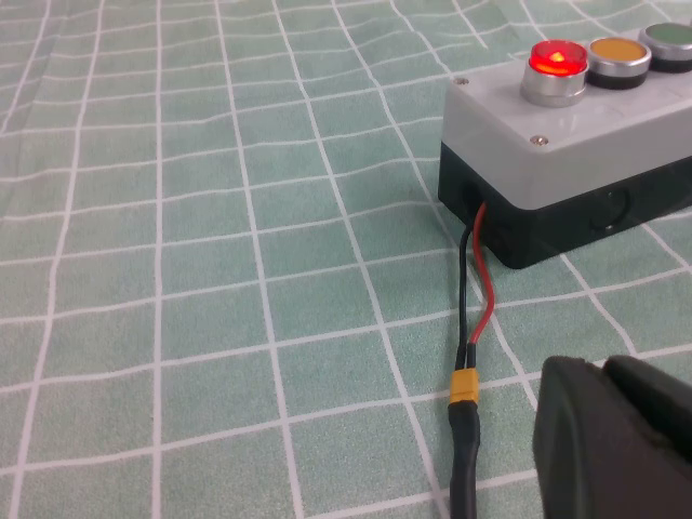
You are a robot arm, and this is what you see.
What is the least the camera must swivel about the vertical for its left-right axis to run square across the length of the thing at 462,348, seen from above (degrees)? 11°
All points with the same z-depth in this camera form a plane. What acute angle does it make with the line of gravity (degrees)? 43°
